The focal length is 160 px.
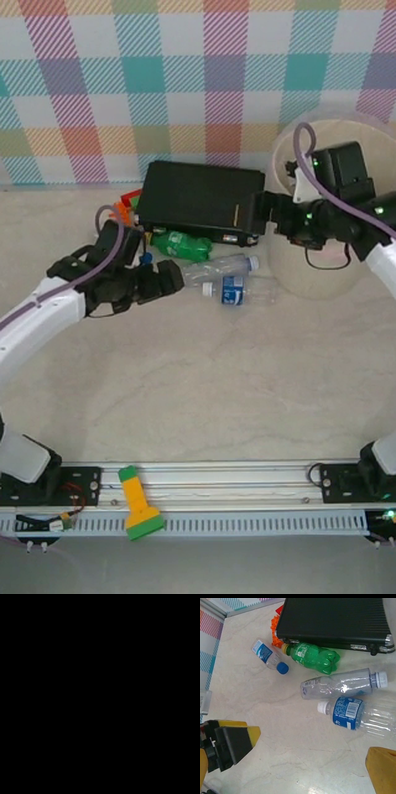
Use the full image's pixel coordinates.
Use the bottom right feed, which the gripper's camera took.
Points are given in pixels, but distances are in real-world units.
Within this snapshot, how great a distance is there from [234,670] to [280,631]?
27.8 cm

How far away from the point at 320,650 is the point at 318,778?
0.995 feet

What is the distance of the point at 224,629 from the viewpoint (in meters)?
0.705

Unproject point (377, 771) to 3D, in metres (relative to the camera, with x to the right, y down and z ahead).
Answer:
(0.041, 0.040, 0.087)

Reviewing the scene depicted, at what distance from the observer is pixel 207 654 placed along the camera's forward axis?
0.723 m

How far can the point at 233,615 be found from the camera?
0.689 m

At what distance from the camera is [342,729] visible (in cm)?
37.8

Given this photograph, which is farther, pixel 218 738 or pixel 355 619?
pixel 355 619

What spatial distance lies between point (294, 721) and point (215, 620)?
2.153ft

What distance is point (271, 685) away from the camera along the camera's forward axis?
506mm

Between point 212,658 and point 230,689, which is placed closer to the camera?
point 230,689

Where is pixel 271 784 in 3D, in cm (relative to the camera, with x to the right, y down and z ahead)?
(-7.5, 25.0, 44.5)

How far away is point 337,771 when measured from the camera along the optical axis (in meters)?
0.367

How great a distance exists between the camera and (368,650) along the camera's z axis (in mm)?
354

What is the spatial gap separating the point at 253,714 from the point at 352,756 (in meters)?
0.323

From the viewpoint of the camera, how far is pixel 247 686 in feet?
1.844

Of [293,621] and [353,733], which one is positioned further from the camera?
[293,621]
